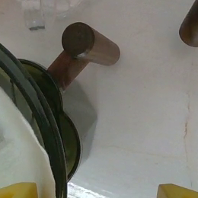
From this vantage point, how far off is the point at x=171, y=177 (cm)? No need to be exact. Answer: Roughly 25 cm from the viewpoint.
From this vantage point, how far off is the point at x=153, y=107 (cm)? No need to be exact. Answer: Roughly 25 cm from the viewpoint.
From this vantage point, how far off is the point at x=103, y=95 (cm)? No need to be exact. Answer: Roughly 25 cm from the viewpoint.
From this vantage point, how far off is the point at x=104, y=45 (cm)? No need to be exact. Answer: Roughly 19 cm from the viewpoint.
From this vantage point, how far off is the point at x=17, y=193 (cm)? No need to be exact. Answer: Roughly 8 cm from the viewpoint.
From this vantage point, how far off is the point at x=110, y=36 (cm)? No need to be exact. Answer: Roughly 25 cm from the viewpoint.
